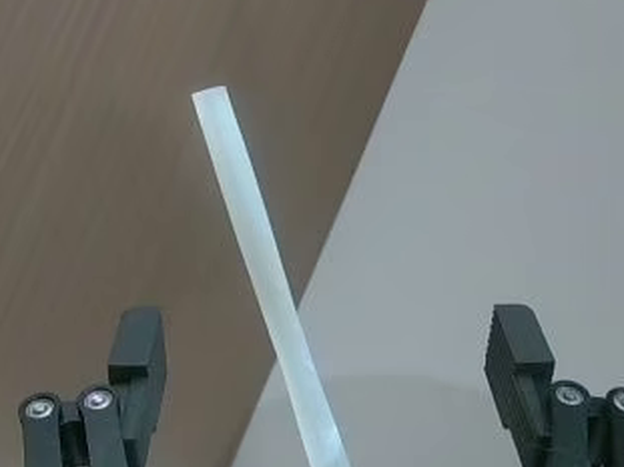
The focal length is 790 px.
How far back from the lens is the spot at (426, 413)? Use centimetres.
82.0cm
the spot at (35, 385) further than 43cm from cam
Yes
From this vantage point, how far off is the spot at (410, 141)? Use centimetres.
83.2cm
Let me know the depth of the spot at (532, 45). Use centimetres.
78.4cm
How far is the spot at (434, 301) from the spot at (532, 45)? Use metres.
0.278m
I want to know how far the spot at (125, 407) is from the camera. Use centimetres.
16.6cm
